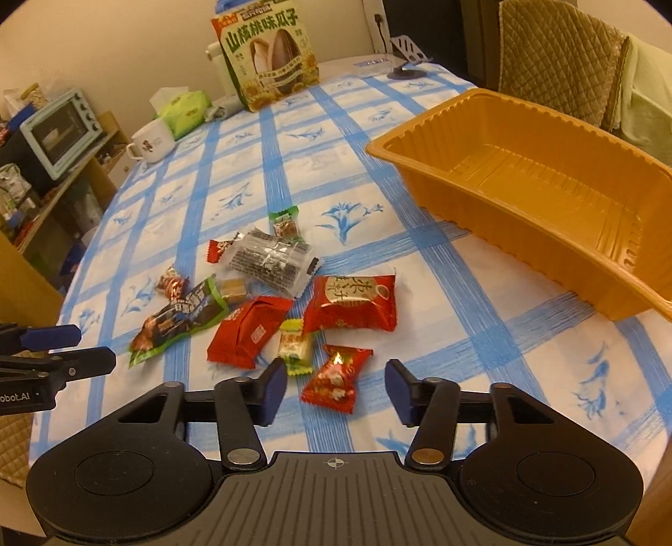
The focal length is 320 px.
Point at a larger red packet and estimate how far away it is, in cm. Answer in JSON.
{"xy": [357, 305], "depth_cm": 20.3}
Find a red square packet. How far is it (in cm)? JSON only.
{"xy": [248, 332], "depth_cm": 21.6}
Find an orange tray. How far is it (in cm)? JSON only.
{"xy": [475, 122], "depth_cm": 30.5}
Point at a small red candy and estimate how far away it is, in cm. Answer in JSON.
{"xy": [336, 380], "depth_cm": 18.2}
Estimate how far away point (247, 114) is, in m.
0.596
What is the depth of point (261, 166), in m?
0.408
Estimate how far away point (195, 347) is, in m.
0.246
